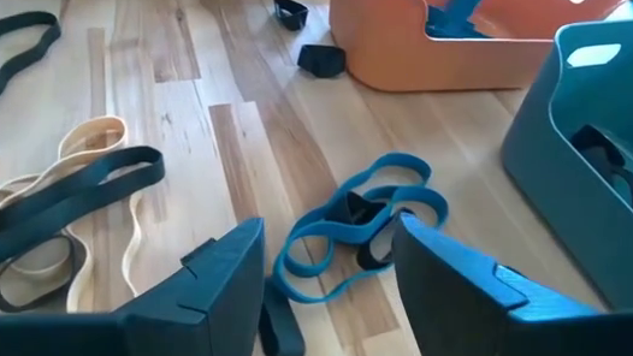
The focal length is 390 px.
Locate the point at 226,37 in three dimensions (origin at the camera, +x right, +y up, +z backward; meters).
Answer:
(-0.099, 0.155, -0.421)

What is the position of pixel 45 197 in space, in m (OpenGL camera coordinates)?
(-0.177, -0.013, -0.244)

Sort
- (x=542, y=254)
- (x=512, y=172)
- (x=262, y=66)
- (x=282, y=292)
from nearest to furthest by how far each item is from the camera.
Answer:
1. (x=282, y=292)
2. (x=542, y=254)
3. (x=512, y=172)
4. (x=262, y=66)

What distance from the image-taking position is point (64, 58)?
1.174 feet

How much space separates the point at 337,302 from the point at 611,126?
0.350 metres

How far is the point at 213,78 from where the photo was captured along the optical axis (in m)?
0.378

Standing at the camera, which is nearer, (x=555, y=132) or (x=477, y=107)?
(x=555, y=132)

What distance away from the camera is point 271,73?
39.7 centimetres

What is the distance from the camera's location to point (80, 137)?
295 millimetres

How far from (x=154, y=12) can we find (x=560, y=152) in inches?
16.67

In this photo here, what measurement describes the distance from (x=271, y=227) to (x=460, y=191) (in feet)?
0.555

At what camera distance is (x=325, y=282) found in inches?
10.73

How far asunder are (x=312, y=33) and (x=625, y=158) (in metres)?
0.351

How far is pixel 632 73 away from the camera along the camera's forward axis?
1.220 ft

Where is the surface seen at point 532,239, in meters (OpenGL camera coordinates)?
(0.175, -0.050, -0.327)

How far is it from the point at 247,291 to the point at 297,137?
0.907 ft

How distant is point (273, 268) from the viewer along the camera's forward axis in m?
0.252

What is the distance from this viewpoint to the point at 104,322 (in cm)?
3.4

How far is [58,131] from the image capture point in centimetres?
30.6

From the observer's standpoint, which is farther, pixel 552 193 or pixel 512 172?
pixel 512 172

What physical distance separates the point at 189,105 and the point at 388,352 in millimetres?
259

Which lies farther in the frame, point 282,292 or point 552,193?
point 552,193

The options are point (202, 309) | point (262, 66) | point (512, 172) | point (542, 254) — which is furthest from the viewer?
point (262, 66)
